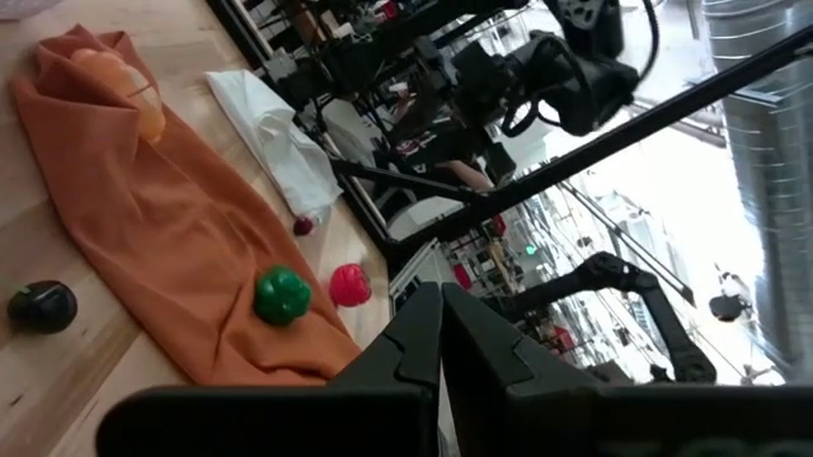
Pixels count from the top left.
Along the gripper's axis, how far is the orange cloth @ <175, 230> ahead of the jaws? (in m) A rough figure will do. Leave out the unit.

0.19

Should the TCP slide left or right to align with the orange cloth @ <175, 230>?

left

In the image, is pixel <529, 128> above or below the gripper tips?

above

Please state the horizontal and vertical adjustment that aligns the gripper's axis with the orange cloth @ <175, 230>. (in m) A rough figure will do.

left 0.18, then down 0.05

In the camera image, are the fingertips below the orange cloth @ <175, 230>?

yes

